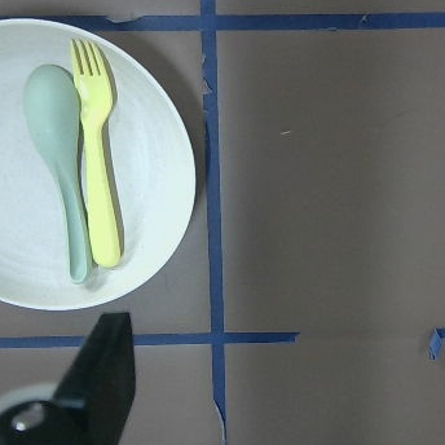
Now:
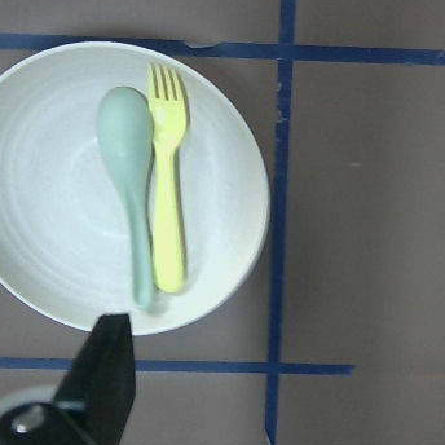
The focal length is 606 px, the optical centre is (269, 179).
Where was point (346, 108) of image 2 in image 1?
[272, 76]
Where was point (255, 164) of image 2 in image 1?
[183, 136]
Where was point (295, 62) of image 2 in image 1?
[218, 33]
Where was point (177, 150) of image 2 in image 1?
[105, 125]
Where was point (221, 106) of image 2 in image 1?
[145, 79]
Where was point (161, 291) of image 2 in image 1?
[98, 266]
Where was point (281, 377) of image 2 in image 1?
[225, 346]
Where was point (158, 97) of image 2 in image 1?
[82, 73]
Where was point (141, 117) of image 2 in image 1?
[67, 93]
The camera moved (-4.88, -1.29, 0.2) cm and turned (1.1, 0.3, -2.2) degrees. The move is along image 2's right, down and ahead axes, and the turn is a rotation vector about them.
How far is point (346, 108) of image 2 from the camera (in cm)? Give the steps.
In image 1: (272, 76)
Lens distortion: small
Corrected for the turn = (272, 76) rotated by (-1.1, -0.3, 2.2) degrees = (273, 88)
Shift in x = 273 - 346 = -73 px
Pixels from centre = 273 - 269 = 4 px
Depth = (focal length * move right - pixels from centre * move ahead) / shift = (606 * (-4.88) - 4 * 0.2) / (-73) = (-2957.28 - 0.8) / (-73) = -2958.08 / (-73) = 40.5 cm
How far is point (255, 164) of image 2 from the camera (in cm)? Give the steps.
In image 1: (183, 136)
Lens distortion: small
Corrected for the turn = (183, 136) rotated by (-1.1, -0.3, 2.2) degrees = (181, 144)
Shift in x = 181 - 255 = -74 px
Pixels from centre = 181 - 269 = -88 px
Depth = (focal length * move right - pixels from centre * move ahead) / shift = (606 * (-4.88) - (-88) * 0.2) / (-74) = (-2957.28 - (-17.6)) / (-74) = -2939.68 / (-74) = 39.7 cm
